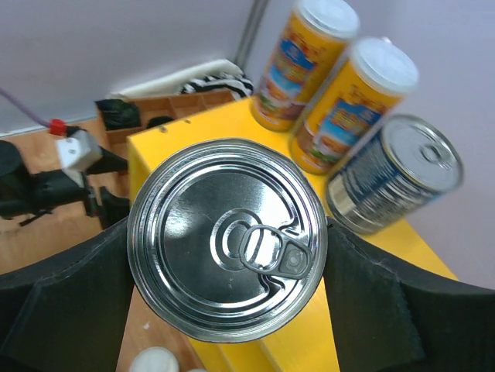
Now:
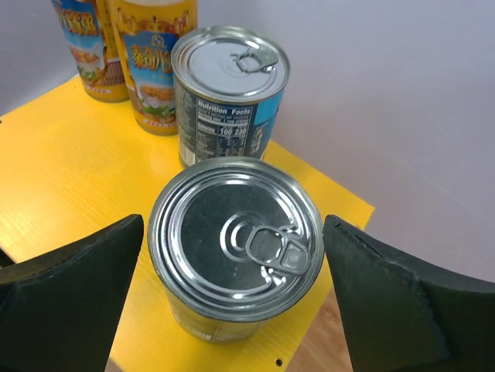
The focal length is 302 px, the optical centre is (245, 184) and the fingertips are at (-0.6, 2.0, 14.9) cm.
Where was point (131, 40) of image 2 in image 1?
[343, 105]
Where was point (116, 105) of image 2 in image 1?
[273, 133]
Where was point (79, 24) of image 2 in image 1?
[294, 74]
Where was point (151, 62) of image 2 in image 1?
[349, 125]
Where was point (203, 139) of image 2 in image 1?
[376, 200]
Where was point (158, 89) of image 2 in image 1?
[337, 143]
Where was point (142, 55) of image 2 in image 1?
[344, 117]
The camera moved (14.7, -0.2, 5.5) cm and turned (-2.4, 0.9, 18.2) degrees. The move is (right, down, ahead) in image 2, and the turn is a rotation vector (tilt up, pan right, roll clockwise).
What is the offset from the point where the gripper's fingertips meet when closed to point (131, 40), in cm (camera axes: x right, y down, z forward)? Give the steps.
In image 1: (343, 105)
Lens distortion: small
Without the rotation = (343, 105) rotated by (2.4, -0.9, -18.2) degrees = (307, 66)
Disparity in x = 307 - 131 = 176 px
Pixels from centre = 307 - 245 = 62 px
Depth = (focal length × move right - pixels from centre × move ahead) / disparity = (302 × 14.7 - 62 × 5.5) / 176 = (4439.4 - 341) / 176 = 4098.4 / 176 = 23.3 cm
Right of the camera = (x - centre x) × depth / focal length = (131 - 245) × 23.3 / 302 = -8.8 cm
Down from the camera = (y - centre y) × depth / focal length = (40 - 184) × 23.3 / 302 = -11.1 cm
Offset = (right, down, depth) - fingertips = (-8.8, -11.1, 23.3) - (-0.6, 2.0, 14.9) = (-8.2, -13.1, 8.4) cm
Between the fingers? no
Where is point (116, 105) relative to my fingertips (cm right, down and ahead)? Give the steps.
In image 1: (273, 133)
Lens distortion: small
Without the rotation = (273, 133) rotated by (2.4, -0.9, -18.2) degrees = (249, 115)
Disparity in x = 249 - 116 = 133 px
Pixels from centre = 249 - 245 = 4 px
Depth = (focal length × move right - pixels from centre × move ahead) / disparity = (302 × 14.7 - 4 × 5.5) / 133 = (4439.4 - 22) / 133 = 4417.4 / 133 = 33.2 cm
Right of the camera ≈ -14.3 cm
Down from the camera ≈ -8.8 cm
Offset = (right, down, depth) - fingertips = (-14.3, -8.8, 33.2) - (-0.6, 2.0, 14.9) = (-13.7, -10.8, 18.3) cm
Between the fingers? no
